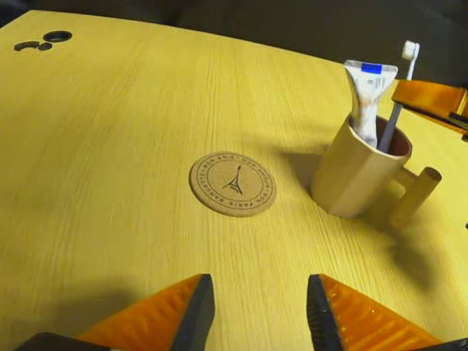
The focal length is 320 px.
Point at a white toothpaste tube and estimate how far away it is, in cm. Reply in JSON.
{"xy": [369, 95], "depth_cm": 27.0}
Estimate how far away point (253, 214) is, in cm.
29.5
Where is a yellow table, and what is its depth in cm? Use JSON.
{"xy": [28, 170], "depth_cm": 24.2}
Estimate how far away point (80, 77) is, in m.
0.38
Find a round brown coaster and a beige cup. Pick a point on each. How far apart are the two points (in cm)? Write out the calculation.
Round brown coaster: pixel (230, 183), depth ≈ 31.9 cm
Beige cup: pixel (351, 179), depth ≈ 30.0 cm
Offset in the image plane ≈ 11.8 cm
Depth offset = 31.9 - 30.0 = 1.9 cm
Distance = sqrt(offset in the image plane^2 + depth offset^2) = sqrt(11.8^2 + 1.9^2) = 12.0 cm
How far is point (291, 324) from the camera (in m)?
0.21
